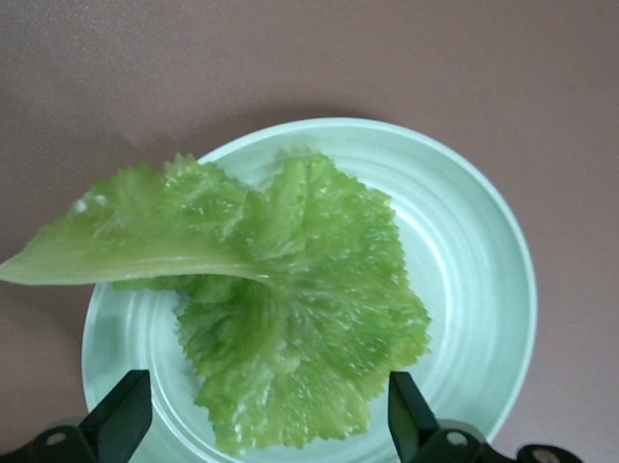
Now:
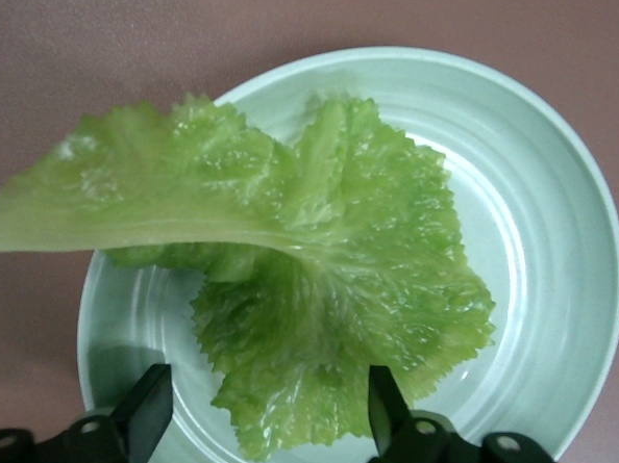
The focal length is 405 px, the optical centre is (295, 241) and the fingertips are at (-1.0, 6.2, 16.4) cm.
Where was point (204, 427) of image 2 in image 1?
[186, 422]
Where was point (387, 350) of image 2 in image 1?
[343, 359]
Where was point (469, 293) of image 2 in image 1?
[409, 312]
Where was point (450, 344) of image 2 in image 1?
[395, 353]
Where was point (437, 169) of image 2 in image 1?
[384, 208]
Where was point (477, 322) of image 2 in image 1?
[417, 334]
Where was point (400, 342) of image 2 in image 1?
[354, 352]
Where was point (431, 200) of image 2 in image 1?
[380, 233]
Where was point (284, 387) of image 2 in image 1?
[252, 391]
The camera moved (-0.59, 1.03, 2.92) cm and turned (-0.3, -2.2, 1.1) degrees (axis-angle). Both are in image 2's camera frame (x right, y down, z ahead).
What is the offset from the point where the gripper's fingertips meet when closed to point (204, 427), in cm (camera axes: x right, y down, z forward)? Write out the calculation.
Same point in image 1: (186, 422)
Lens distortion: small
With the camera's turn undone = (186, 422) rotated by (0.3, 2.2, -1.1) degrees = (206, 420)
Disparity in y = 420 − 427 = -7 px, too small to triangulate
Depth ≈ 15.2 cm
Right of the camera = (x − centre x) × depth / focal length = (204 − 295) × 15.2 / 405 = -3.4 cm
Down from the camera = (y − centre y) × depth / focal length = (427 − 241) × 15.2 / 405 = 7.0 cm
Offset = (right, down, depth) − fingertips = (-3.4, 7.0, 15.2) − (-1.0, 6.2, 16.4) = (-2.4, 0.8, -1.2) cm
Between the fingers? maybe
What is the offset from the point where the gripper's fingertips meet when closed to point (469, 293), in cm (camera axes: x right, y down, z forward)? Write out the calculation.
Same point in image 1: (409, 312)
Lens distortion: small
With the camera's turn undone = (409, 312) rotated by (0.3, 2.2, -1.1) degrees = (427, 308)
Disparity in x = 427 − 469 = -42 px
Pixels from centre = 427 − 295 = 132 px
Depth = (focal length × move right − pixels from centre × move ahead) / disparity = (405 × (-0.59) − 132 × 2.92) / (-42) = (-238.95 − 385.44) / (-42) = -624.39 / (-42) = 14.9 cm
Right of the camera = (x − centre x) × depth / focal length = (469 − 295) × 14.9 / 405 = 6.4 cm
Down from the camera = (y − centre y) × depth / focal length = (293 − 241) × 14.9 / 405 = 1.9 cm
Offset = (right, down, depth) − fingertips = (6.4, 1.9, 14.9) − (-1.0, 6.2, 16.4) = (7.4, -4.3, -1.5) cm
Between the fingers? no
